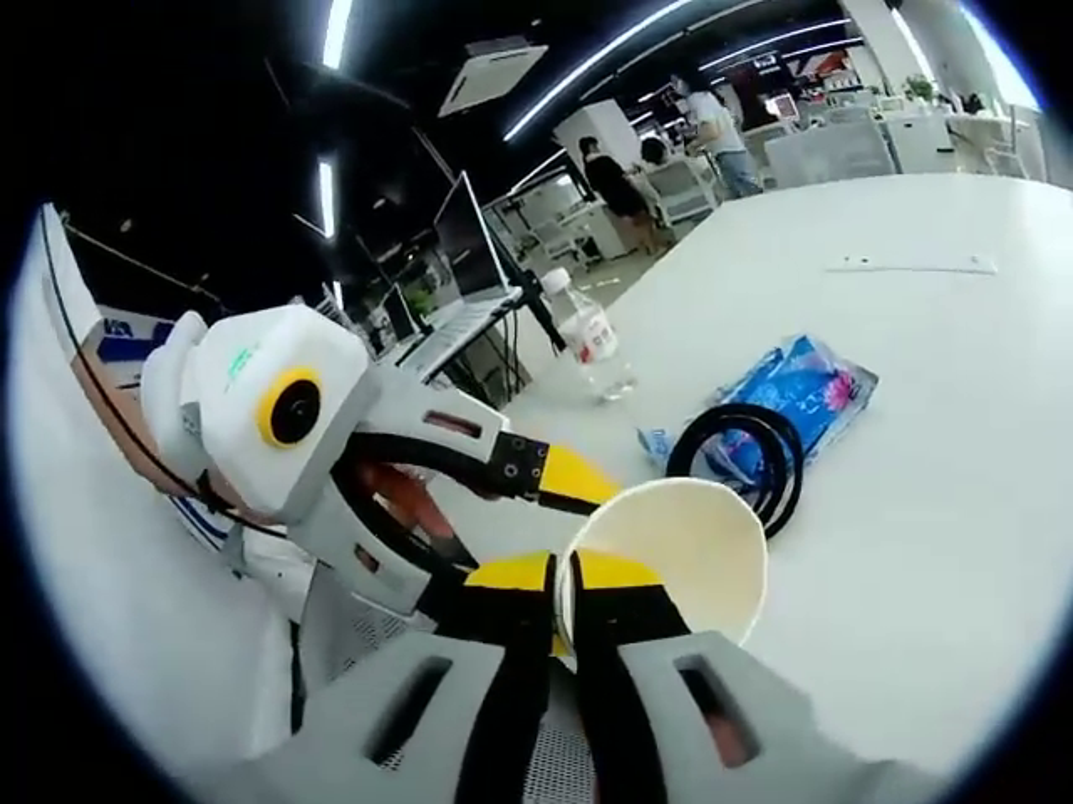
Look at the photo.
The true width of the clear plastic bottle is 0.056m.
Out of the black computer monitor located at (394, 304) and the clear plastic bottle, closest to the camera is the clear plastic bottle.
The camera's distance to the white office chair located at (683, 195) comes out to 2.429m.
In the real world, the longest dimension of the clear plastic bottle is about 0.178m.
